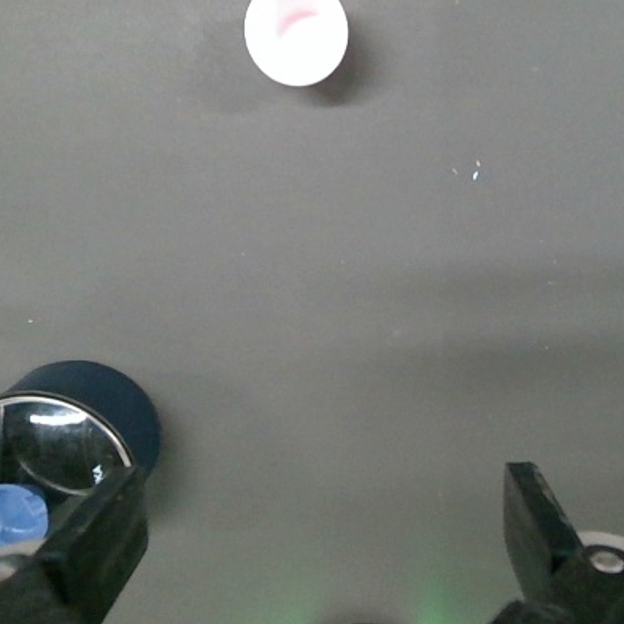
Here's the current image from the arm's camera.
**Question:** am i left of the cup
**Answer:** no

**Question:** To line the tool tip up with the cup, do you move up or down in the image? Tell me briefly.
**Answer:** Direction: up.

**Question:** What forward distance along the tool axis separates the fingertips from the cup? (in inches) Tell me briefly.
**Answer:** Looks like 14.7 inches.

